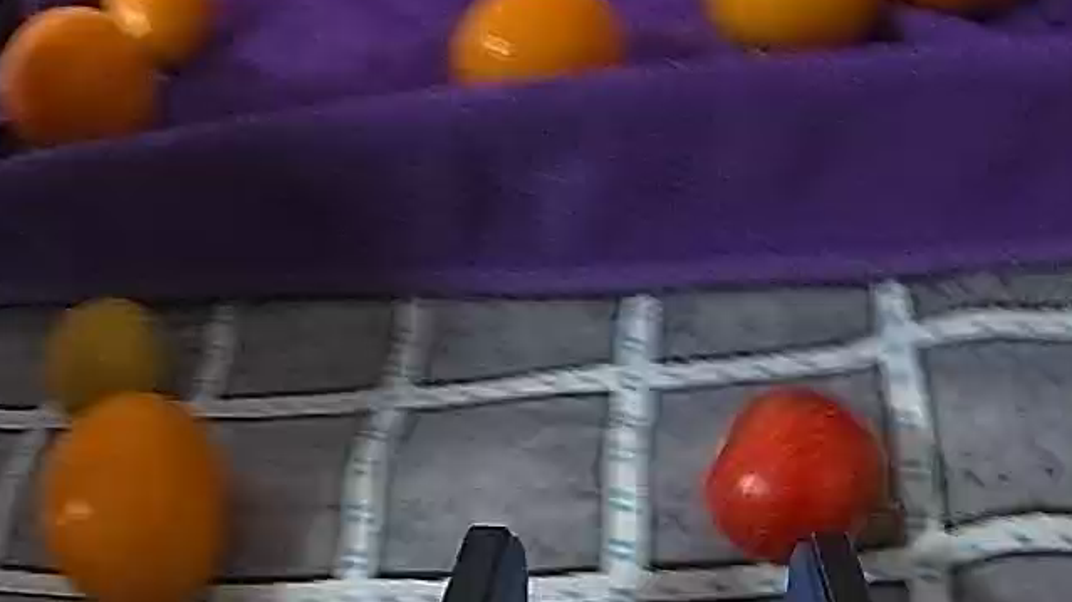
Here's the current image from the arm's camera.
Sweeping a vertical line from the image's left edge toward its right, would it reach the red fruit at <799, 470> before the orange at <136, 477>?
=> no
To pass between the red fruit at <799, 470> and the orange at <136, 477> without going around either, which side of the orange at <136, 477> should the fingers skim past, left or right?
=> right
